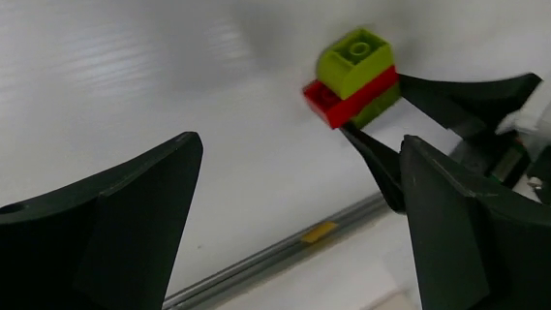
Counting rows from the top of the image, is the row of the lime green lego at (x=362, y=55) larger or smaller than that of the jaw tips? Smaller
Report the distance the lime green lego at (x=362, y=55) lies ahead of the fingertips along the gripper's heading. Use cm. Approximately 10.9 cm
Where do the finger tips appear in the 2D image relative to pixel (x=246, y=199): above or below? Above
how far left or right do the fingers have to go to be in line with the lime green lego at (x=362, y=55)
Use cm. Right: 4.2 cm
